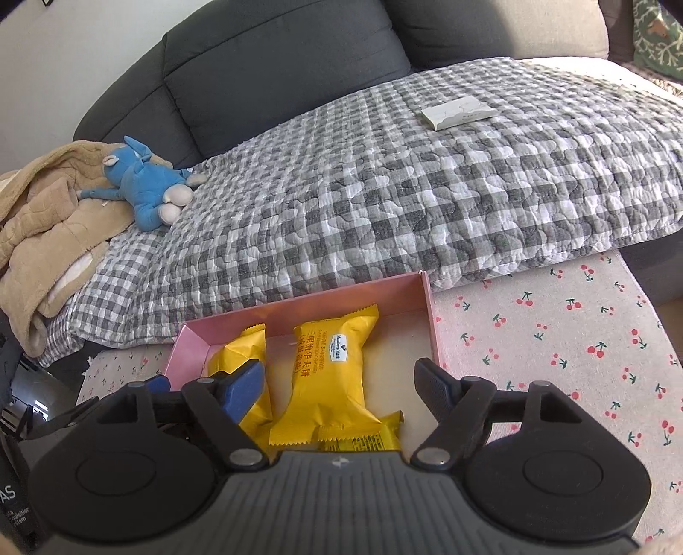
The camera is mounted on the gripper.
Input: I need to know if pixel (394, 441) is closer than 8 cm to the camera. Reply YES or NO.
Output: NO
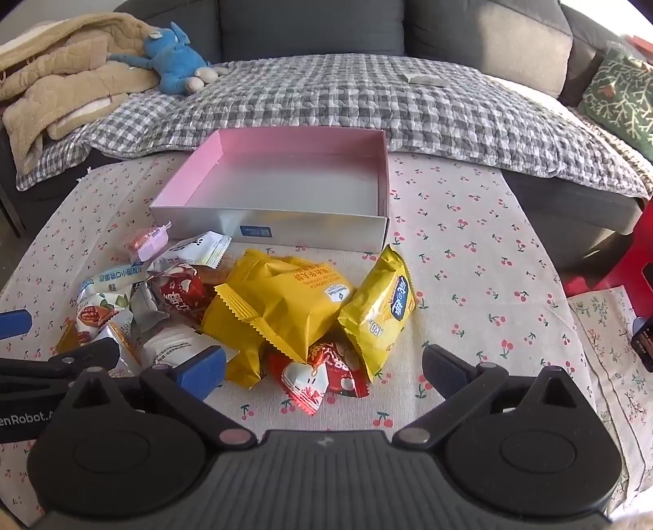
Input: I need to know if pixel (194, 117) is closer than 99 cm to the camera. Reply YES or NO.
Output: YES
